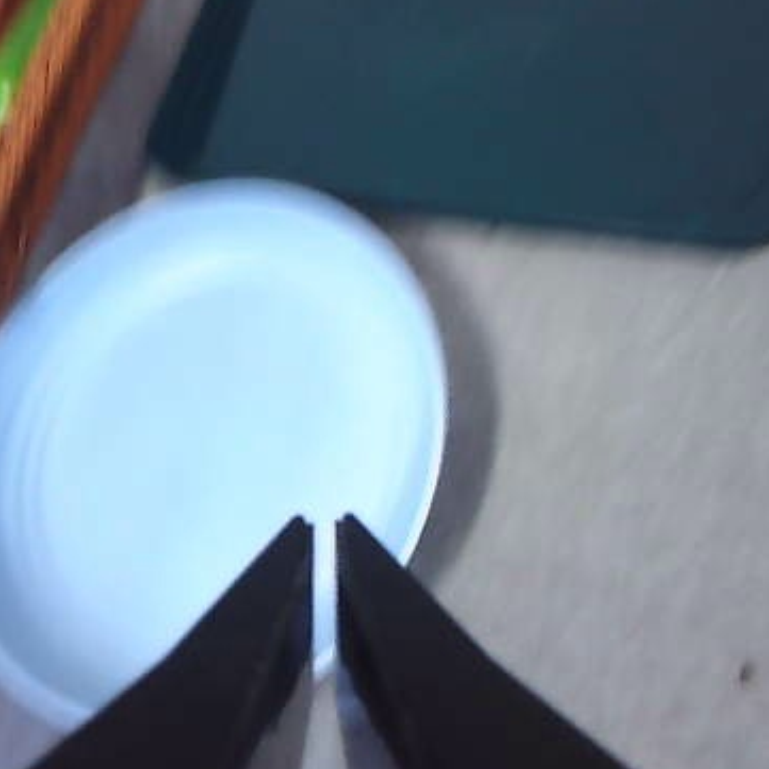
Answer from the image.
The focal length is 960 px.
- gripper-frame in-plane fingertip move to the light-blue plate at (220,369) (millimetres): 39 to the left; 84 down
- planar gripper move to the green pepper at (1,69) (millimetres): 143 to the left; 18 up
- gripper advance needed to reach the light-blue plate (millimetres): 237
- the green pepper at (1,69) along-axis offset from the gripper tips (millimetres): 338
